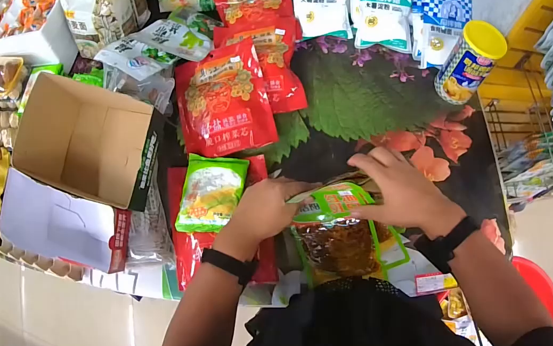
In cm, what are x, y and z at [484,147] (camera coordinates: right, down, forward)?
(47.5, -4.6, 64.8)

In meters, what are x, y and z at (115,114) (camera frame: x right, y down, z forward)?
(-0.330, -0.102, 0.598)

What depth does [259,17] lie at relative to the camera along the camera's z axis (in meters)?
0.714

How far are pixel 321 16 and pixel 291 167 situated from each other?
37.4 cm

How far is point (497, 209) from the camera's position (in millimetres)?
593

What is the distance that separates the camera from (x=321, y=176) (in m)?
0.626

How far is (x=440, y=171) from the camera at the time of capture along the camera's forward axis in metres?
0.631

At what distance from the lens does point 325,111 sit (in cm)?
68.1

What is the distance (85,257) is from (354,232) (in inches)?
20.69

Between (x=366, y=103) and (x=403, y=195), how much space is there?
12.79 inches

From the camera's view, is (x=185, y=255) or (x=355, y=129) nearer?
(x=185, y=255)

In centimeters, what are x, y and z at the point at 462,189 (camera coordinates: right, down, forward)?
(39.0, 4.6, 61.9)

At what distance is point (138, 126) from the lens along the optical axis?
59.9 centimetres

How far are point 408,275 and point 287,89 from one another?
1.470 ft

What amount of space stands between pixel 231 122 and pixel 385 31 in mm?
440

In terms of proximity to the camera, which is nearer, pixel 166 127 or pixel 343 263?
pixel 343 263

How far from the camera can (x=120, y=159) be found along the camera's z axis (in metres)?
0.587

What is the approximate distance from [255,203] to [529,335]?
1.354 feet

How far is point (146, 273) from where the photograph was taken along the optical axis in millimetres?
569

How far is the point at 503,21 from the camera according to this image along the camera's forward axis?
531 mm
